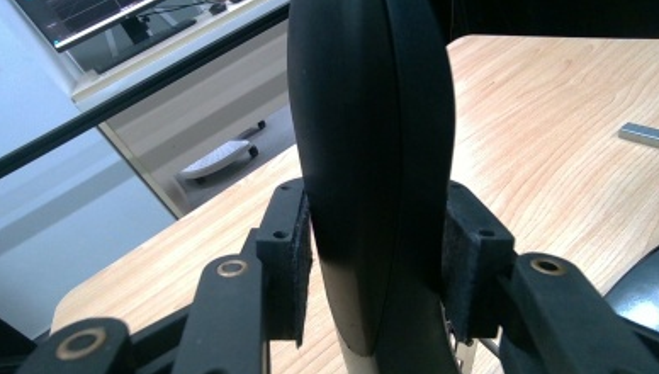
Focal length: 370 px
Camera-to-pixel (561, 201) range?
~0.32 m
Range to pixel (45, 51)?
~1.30 m
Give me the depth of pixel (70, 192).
~1.28 m
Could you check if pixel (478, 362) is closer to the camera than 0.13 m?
no
